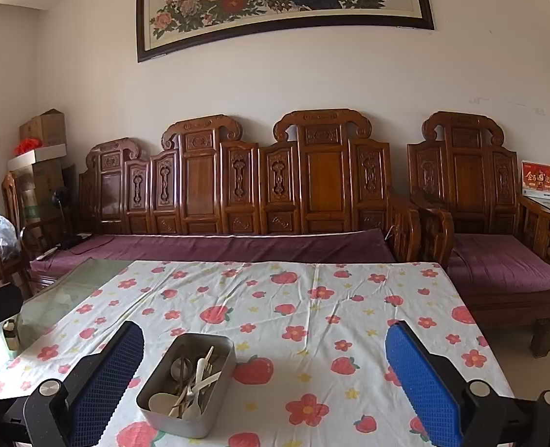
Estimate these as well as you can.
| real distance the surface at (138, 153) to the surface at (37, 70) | 1.57 meters |
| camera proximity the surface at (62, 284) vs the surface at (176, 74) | the surface at (62, 284) |
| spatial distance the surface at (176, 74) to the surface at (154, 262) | 1.23 meters |
